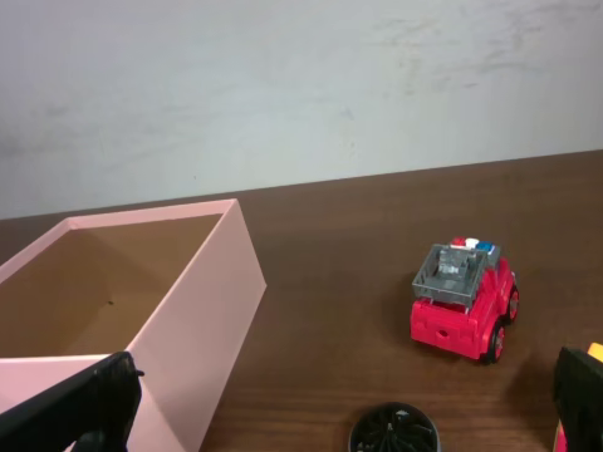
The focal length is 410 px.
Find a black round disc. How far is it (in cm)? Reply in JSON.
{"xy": [396, 432], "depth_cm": 23.6}
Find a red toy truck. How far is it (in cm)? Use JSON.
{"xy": [465, 298], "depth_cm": 25.1}
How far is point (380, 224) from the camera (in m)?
0.49
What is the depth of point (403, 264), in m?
0.41
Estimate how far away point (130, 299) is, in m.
0.45
